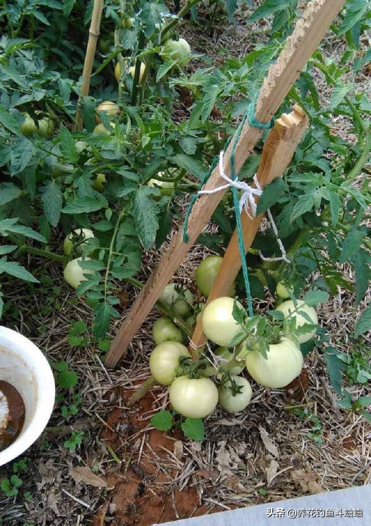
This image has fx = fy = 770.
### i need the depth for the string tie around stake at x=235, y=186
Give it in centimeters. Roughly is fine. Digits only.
100

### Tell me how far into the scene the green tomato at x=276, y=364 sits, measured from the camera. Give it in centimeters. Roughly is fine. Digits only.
97

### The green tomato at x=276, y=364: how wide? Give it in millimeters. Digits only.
71

